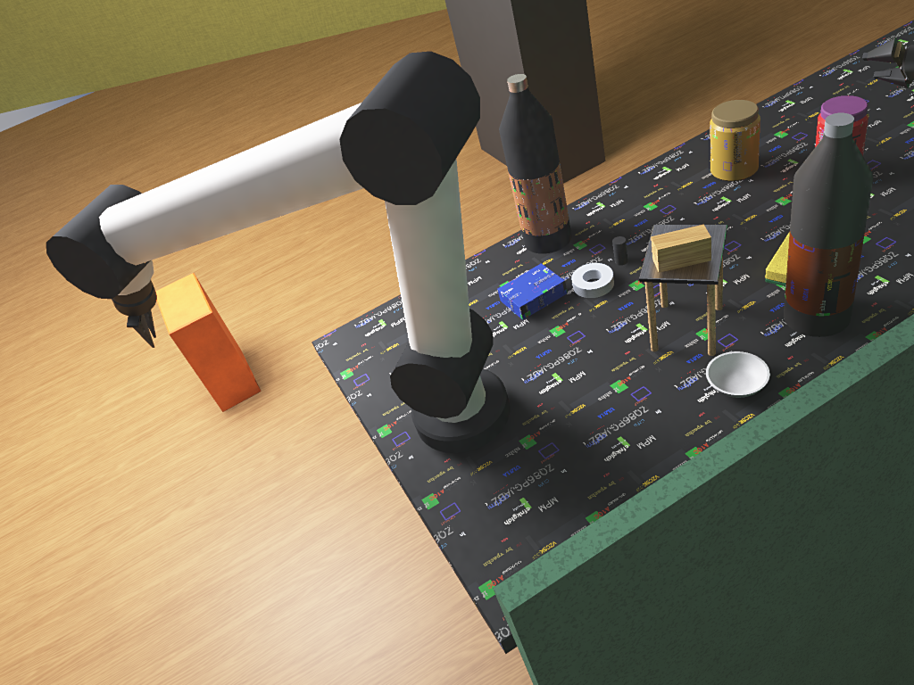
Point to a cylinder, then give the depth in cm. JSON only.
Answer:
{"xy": [619, 251], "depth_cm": 122.8}

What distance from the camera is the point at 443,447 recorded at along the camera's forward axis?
1032 mm

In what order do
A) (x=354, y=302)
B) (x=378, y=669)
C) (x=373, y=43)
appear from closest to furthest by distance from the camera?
(x=378, y=669)
(x=354, y=302)
(x=373, y=43)

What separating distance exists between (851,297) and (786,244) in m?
0.177

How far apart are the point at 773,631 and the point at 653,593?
0.258m

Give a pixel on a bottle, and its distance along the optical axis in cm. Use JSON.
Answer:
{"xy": [826, 232], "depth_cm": 91.5}

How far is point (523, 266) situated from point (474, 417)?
38.1cm

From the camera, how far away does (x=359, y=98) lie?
3.581 meters

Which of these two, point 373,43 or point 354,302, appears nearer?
point 354,302

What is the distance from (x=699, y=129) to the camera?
8.668 feet

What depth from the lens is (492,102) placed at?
2.605 meters

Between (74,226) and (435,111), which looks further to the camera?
(74,226)

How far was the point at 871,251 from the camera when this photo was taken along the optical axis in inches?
44.48

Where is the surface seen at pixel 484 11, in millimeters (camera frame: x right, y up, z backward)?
(86, 1045, -2320)

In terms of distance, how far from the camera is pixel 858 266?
38.06 inches

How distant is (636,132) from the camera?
273.2 cm

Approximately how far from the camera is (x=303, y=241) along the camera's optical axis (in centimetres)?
274.4

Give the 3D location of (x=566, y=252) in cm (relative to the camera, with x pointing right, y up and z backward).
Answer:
(19.5, 16.0, -130.9)

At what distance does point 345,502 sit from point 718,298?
1.073 meters
